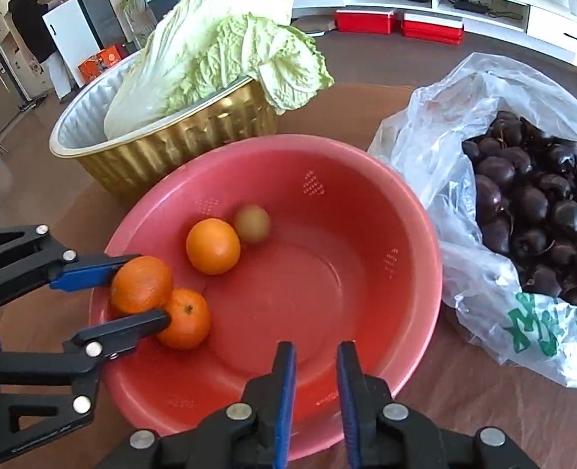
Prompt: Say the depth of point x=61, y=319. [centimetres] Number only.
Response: 23.3

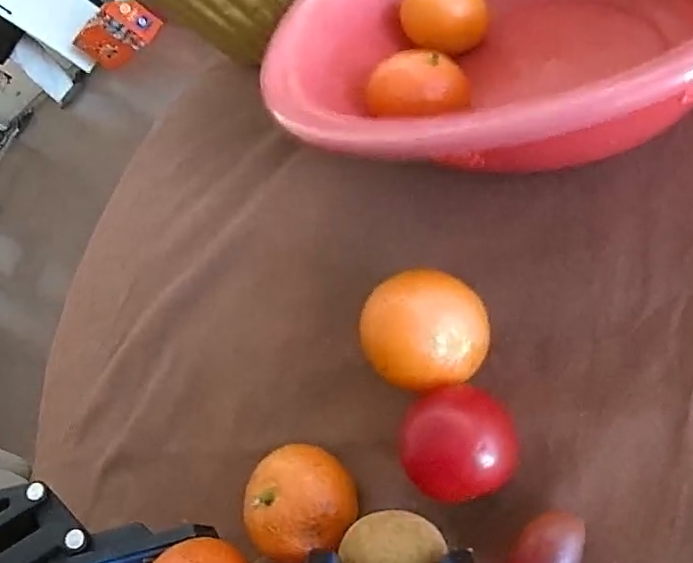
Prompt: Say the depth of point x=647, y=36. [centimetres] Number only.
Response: 18.0

